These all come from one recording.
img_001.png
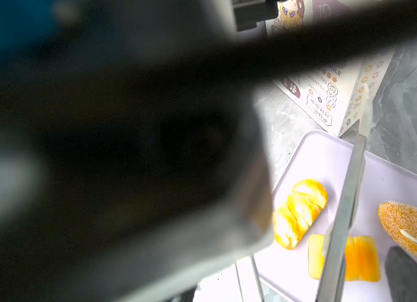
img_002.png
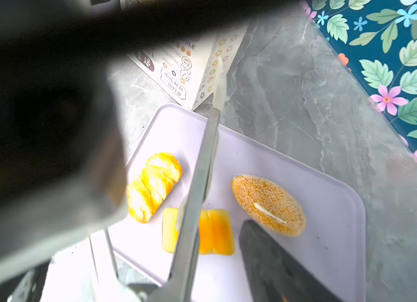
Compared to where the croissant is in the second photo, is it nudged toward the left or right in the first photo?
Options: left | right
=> right
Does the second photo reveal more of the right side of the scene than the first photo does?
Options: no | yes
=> yes
